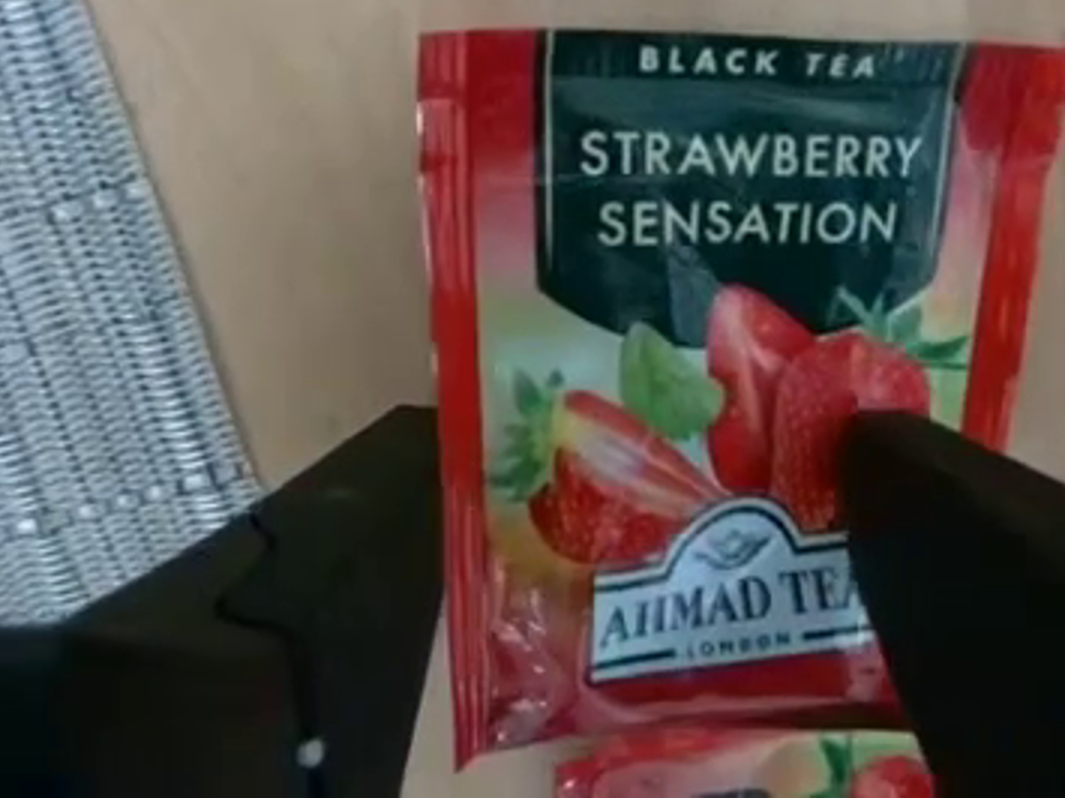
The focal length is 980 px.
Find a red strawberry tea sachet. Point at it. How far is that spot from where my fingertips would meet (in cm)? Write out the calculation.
Where the fingertips would meet: pixel (643, 430), depth ≈ 10.9 cm
Red strawberry tea sachet: pixel (736, 208), depth ≈ 9.1 cm
Forward = object depth − fingertip depth = 9.1 − 10.9 = -1.8 cm
Right of the fingertips ≈ 0.7 cm
Down from the fingertips ≈ -2.4 cm
Total distance = √(forward² + right² + down²) = √((-1.8)² + 0.7² + (-2.4)²) = 3.1 cm
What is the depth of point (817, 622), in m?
0.101
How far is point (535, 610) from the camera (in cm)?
9.7
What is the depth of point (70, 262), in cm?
10.1
